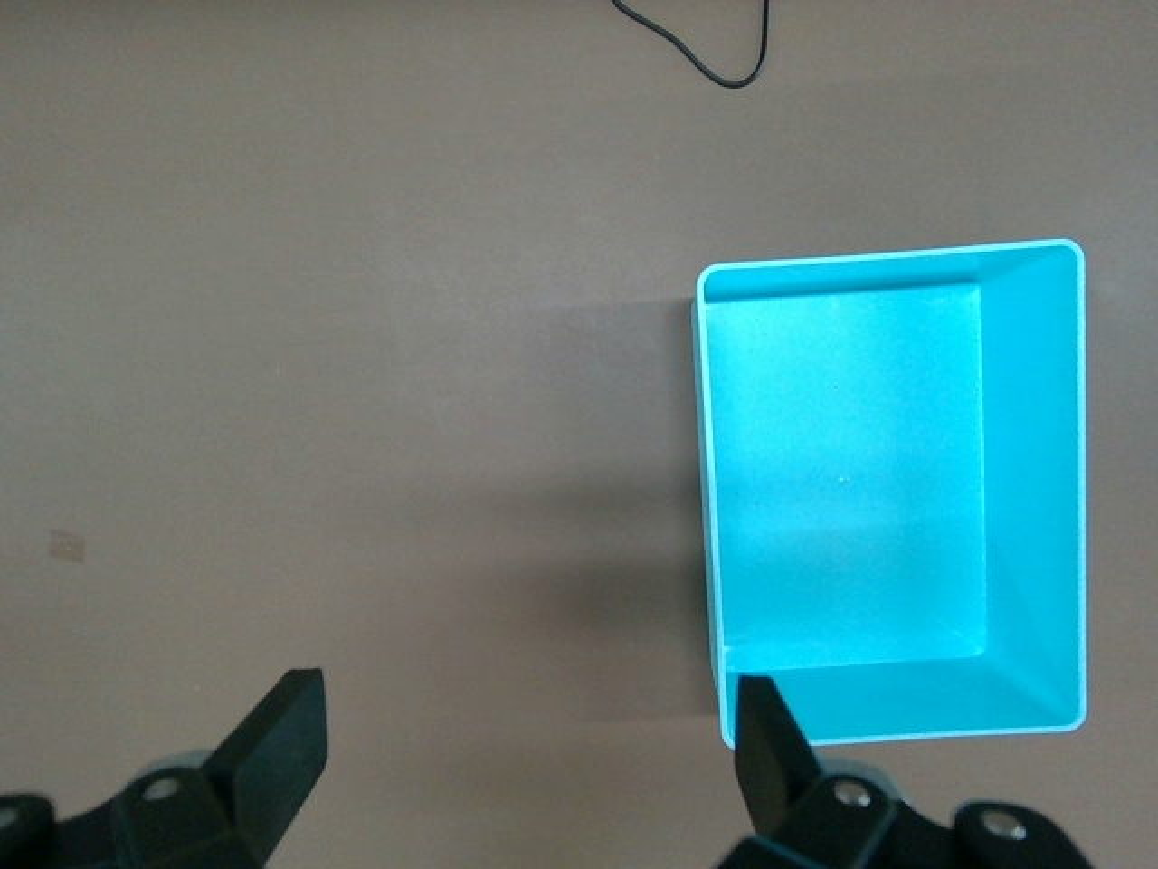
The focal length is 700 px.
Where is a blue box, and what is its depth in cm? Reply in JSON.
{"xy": [894, 397], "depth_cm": 53.6}
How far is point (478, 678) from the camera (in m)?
0.564
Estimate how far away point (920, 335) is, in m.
0.532
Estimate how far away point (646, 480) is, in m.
0.547
